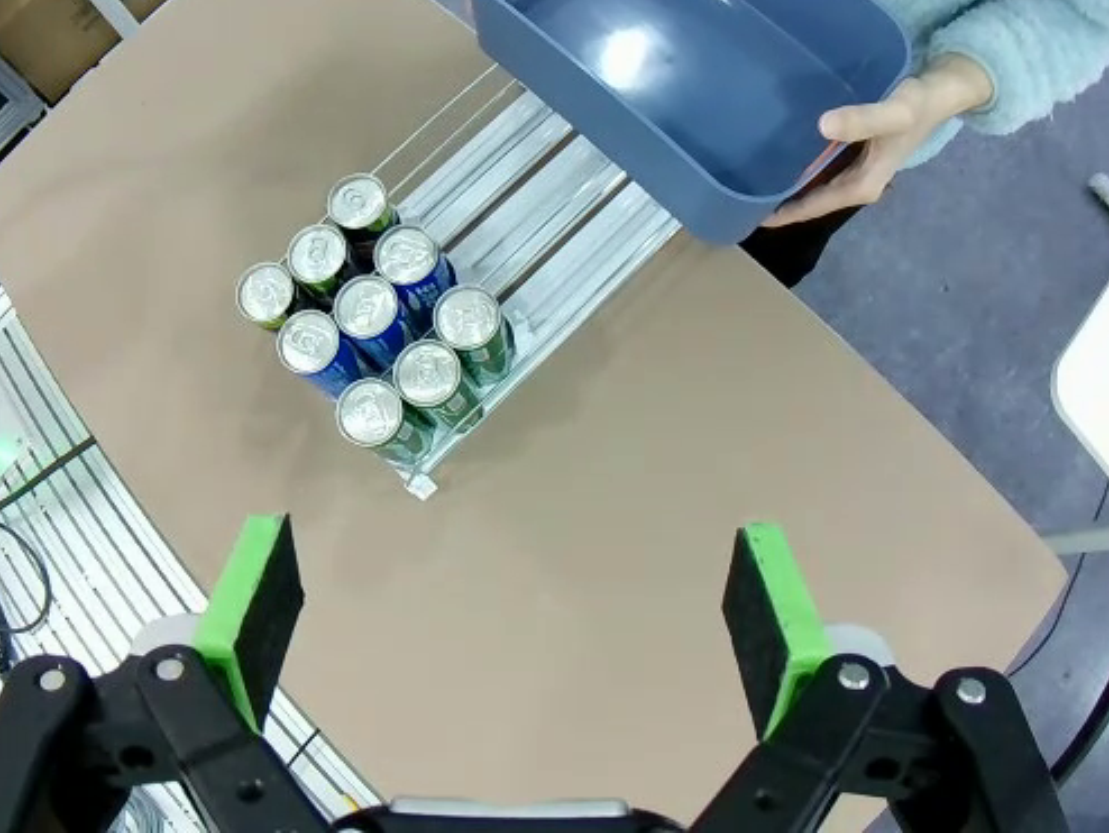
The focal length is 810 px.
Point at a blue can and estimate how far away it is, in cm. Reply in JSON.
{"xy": [313, 349], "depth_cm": 61.7}
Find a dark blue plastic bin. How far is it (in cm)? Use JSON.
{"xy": [688, 37], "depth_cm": 58.4}
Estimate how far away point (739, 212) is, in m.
0.46
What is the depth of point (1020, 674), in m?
1.38
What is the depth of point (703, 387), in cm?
71.8
